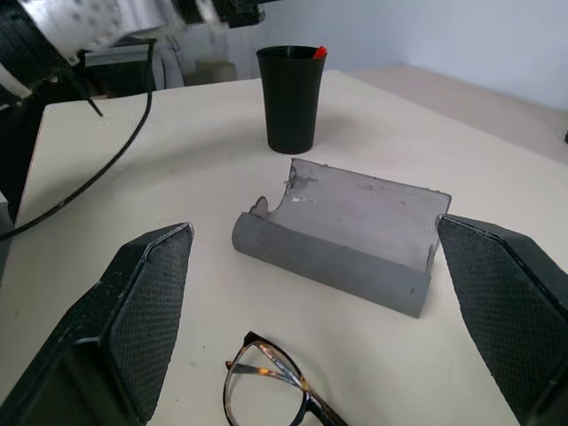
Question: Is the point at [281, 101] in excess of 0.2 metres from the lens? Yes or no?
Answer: yes

